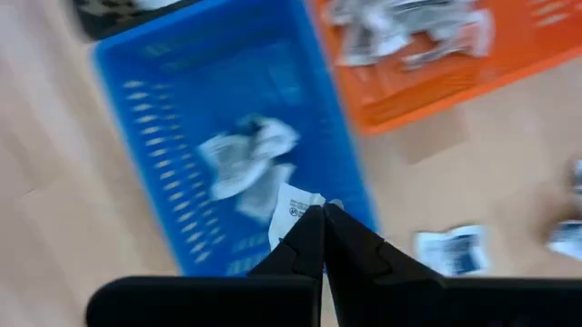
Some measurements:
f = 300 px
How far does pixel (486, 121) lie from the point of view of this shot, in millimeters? ~204mm.
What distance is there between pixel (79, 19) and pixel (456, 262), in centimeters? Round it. ~28cm.
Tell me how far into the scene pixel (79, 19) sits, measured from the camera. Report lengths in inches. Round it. ~6in.
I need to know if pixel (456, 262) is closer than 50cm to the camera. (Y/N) Y.
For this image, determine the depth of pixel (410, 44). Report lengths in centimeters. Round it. ~19cm.
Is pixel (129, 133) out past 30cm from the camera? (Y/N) N.
